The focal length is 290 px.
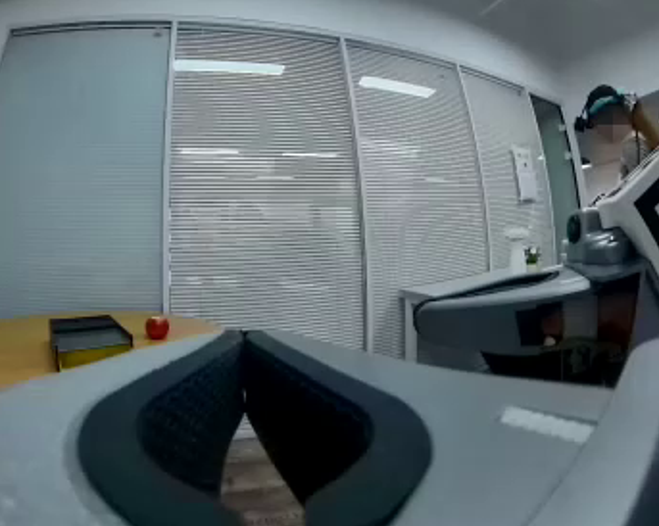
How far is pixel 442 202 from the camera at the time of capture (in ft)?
6.73

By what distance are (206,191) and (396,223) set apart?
1.17 metres

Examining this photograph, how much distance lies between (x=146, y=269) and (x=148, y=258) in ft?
0.19

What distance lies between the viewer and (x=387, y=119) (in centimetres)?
182.1

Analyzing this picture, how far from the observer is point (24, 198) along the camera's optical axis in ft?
3.01

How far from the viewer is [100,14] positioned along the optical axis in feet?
3.07

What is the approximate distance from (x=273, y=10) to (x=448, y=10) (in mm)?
1885

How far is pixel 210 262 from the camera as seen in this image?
4.531ft

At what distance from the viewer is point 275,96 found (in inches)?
57.99

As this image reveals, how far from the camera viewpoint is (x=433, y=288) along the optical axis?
1.90 m

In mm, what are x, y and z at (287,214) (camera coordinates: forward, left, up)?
(1546, 221, 261)

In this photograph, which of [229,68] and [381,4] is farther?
[381,4]

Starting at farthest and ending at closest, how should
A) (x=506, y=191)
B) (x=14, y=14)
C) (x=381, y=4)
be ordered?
(x=506, y=191) → (x=381, y=4) → (x=14, y=14)

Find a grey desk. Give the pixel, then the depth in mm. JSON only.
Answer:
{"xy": [494, 310], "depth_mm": 157}

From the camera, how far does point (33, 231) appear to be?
37.92 inches

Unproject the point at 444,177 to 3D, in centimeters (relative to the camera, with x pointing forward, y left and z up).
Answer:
(205.8, -84.6, 57.5)

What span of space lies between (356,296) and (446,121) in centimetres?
147.9

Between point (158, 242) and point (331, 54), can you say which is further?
point (331, 54)
